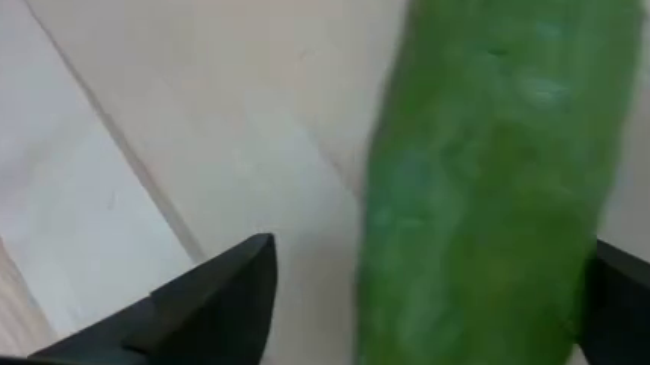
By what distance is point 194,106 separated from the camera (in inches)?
4.89

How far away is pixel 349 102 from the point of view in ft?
0.372

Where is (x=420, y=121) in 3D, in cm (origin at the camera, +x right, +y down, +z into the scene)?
(1.8, -1.1, 9.0)

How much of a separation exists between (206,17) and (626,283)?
0.109 meters

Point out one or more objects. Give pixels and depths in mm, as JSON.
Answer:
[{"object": "cucumber", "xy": [503, 168], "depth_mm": 84}]

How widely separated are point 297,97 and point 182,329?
64 mm

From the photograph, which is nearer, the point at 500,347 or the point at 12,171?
the point at 500,347

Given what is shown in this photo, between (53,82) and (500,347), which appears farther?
(53,82)

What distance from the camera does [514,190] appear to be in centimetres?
8.3

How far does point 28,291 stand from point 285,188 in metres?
0.075

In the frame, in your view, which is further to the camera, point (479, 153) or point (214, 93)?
point (214, 93)

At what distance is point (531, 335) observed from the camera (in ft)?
0.274

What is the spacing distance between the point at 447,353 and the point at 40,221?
110 millimetres

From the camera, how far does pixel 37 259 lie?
13.5 centimetres

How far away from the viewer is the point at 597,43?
0.085 m

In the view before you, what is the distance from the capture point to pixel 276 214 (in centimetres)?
11.7

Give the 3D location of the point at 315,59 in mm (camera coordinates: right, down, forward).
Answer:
(-2, -29, 116)

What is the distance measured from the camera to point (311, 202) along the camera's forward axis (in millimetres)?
115
